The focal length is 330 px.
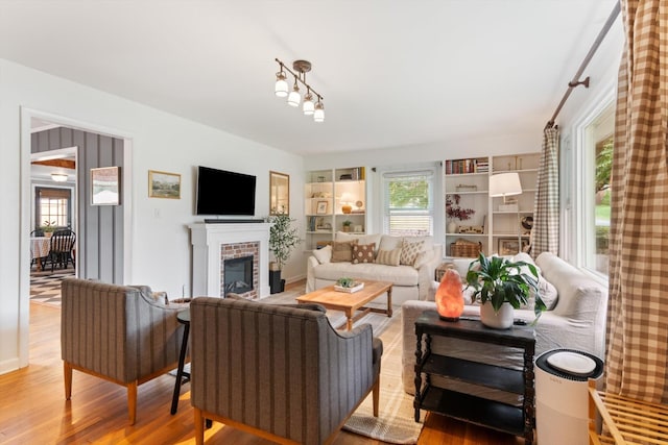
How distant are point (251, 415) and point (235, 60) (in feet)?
7.98

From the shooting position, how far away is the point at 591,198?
2.81m

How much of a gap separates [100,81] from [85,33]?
0.87m

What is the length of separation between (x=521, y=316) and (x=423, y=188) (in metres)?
4.06

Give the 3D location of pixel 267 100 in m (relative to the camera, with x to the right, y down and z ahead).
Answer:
(-0.70, -1.29, 3.43)

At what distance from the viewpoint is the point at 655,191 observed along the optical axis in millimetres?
1186

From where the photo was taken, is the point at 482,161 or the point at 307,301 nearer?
the point at 307,301

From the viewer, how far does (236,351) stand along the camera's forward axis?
1.44 meters

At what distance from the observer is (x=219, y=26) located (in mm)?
2105

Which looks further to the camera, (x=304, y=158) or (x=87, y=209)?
(x=304, y=158)

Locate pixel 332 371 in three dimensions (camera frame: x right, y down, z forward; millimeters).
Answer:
(-7, 633, 1380)

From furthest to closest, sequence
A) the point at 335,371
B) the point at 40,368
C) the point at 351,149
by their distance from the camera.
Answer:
1. the point at 351,149
2. the point at 40,368
3. the point at 335,371

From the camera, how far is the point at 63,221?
866 centimetres

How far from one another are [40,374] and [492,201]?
558 centimetres

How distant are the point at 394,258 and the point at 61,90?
164 inches

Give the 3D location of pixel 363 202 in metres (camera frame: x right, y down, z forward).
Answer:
(0.56, -0.37, 6.12)

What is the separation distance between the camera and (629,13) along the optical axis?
1.31 meters

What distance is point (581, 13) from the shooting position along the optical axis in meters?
1.96

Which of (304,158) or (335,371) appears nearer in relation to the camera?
(335,371)

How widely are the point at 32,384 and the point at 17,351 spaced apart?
0.46m

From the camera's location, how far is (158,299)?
2145 millimetres

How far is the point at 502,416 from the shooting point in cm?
176

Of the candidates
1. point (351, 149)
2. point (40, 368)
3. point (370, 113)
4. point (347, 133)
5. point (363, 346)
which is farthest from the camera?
point (351, 149)
